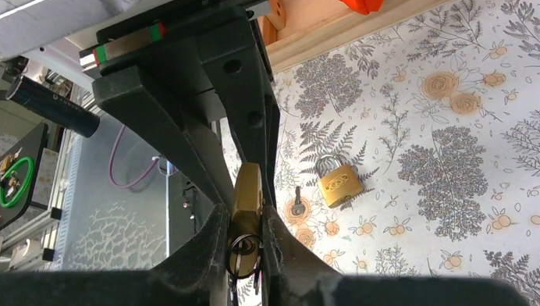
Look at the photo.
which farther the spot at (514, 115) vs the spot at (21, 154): spot at (21, 154)
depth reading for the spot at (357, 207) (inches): 17
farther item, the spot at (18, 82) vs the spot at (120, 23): spot at (18, 82)
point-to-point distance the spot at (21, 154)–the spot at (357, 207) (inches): 50
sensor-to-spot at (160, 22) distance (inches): 5
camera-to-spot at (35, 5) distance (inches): 3
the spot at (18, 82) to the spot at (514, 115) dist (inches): 37
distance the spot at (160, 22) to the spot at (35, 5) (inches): 2
